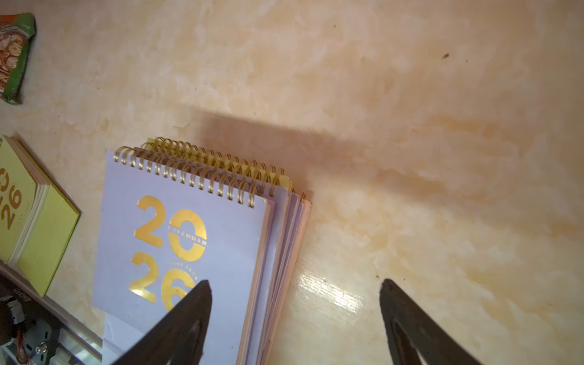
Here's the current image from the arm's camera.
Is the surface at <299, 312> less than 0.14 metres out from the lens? no
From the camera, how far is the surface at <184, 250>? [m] Somewhere near 0.156 metres.
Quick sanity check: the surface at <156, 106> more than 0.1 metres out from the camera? yes
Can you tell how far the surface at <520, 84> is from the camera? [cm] Estimated at 15.5 centimetres.
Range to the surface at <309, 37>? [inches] 8.0 inches from the camera.
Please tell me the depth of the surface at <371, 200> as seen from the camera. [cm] Looks like 18.8 centimetres.
